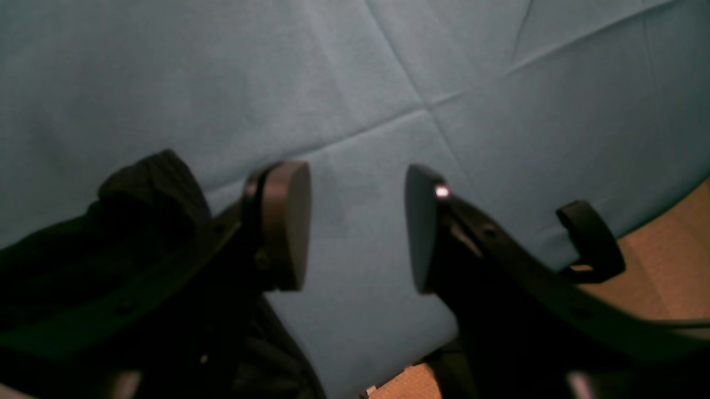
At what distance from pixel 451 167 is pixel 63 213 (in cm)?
29.3

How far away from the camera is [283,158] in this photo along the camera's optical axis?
24.1cm

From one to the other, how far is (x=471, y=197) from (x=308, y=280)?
14.8cm

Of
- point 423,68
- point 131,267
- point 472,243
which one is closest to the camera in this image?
point 472,243

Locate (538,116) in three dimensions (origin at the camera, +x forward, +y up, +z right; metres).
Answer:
(0.287, 0.080, 0.173)

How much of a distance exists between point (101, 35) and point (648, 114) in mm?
519

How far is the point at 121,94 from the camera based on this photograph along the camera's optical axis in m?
0.24

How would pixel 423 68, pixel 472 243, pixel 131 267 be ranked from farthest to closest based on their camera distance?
pixel 423 68
pixel 131 267
pixel 472 243

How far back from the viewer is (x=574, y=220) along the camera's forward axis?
245mm

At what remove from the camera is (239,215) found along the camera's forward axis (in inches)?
3.24

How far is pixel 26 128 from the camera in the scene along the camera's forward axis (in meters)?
0.22

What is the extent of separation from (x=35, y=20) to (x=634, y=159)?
0.55 metres

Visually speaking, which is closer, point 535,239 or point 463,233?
point 463,233

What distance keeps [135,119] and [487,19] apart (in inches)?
13.26

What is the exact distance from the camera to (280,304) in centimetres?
21.2

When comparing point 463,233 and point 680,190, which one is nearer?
point 463,233

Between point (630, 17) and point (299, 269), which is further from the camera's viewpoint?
point (630, 17)

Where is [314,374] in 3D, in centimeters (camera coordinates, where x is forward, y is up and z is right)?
(19.8, -11.4, -2.7)

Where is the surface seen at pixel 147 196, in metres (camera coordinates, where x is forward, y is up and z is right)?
(0.190, 0.002, -0.131)

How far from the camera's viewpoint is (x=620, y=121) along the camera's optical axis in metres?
0.30

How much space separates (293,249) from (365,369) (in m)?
0.16

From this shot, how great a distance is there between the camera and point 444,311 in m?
0.23

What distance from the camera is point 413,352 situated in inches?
8.55
